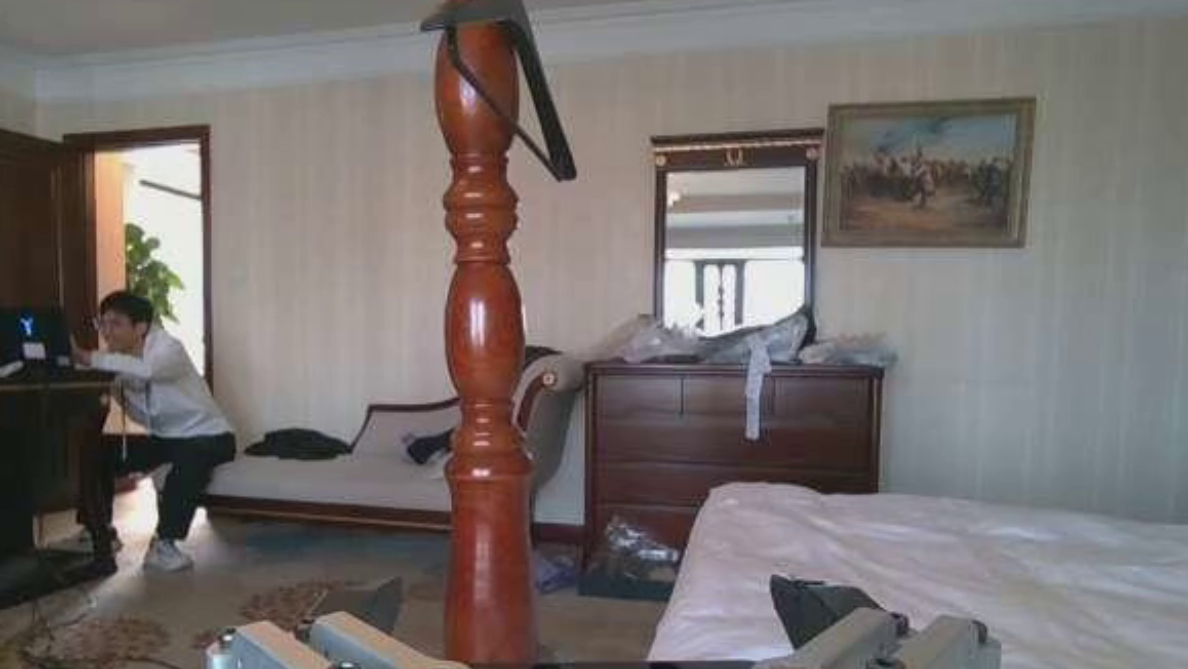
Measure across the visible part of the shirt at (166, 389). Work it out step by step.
Actual size ≈ 34.1 cm
Edge pixels: (126, 414), (196, 371)
Apparent size = √((196 - 126)² + (414 - 371)²) = 82 px
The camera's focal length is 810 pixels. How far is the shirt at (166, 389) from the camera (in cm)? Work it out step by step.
Distance = focal length · actual size / apparent size = 810 · 34.1 / 82 = 336.8 cm
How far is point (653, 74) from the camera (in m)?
3.709
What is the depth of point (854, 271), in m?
3.556
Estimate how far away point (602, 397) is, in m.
3.373
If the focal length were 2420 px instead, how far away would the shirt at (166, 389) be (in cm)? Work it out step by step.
Distance = focal length · actual size / apparent size = 2420 · 34.1 / 82 = 1006.4 cm
